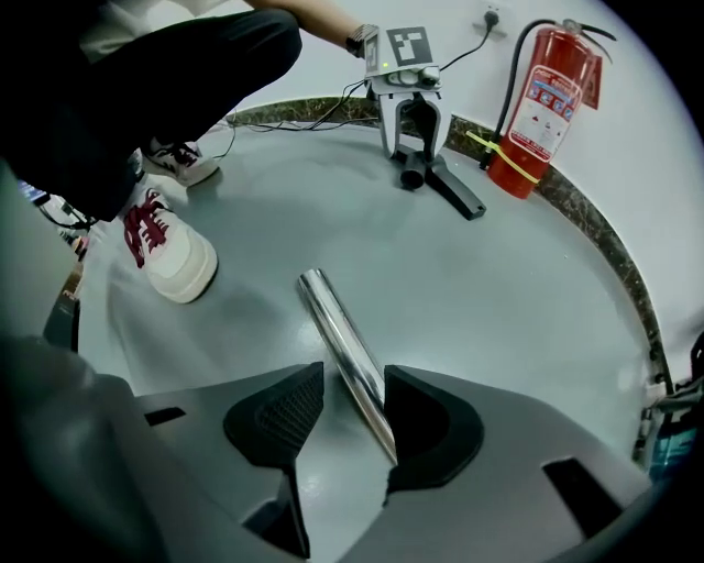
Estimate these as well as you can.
How far does the point at column 327, row 339 lie from the point of view of this shot (millimeters)? Format: JSON Answer: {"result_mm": 153}
How far does the point at column 224, row 353 lie from the point of view of this shot (millimeters)? Format: JSON Answer: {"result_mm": 148}
How far does the point at column 254, row 287 lie from the point of view of this shot (millimeters)? Format: JSON Answer: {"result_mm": 184}
How far does the point at column 388, row 286 lie from the point of view of this shot (millimeters)? Format: JSON Answer: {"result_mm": 185}
How far does the point at column 241, row 318 lie from the point of view of this shot (millimeters)? Format: JSON Answer: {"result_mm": 167}
How far does the point at column 424, row 238 lie from the point of view of this shot (millimeters)? Format: JSON Answer: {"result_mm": 217}
